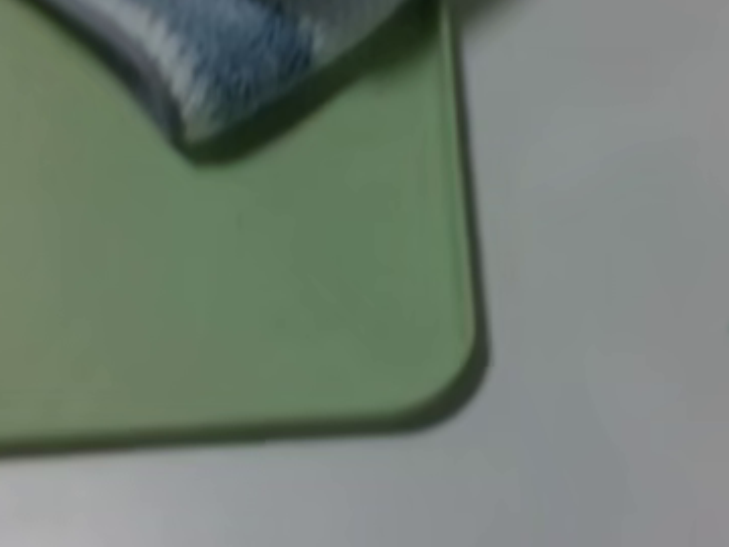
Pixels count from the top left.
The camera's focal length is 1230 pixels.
Depth estimate for point (189,136), please. Answer in cm. The depth at point (189,136) is 46.7 centimetres.
What distance separates point (108,286) from the camera (cm)? The camera sees point (108,286) at a depth of 45.7 centimetres.
Which one is less deep in the scene, point (114,61) or point (543,525)? Of point (543,525) and point (114,61), the one nearer the lens is point (543,525).
Distance of point (69,361) from the lens (cm)? Looking through the camera, point (69,361) is about 44.2 centimetres away.
Estimate the distance from the camera to point (333,179). Answer in cm. The camera is separated from point (333,179) by 47.6 centimetres.
camera to point (308,264) distance pls
Answer in cm. The photo places point (308,264) at a depth of 45.8 centimetres.
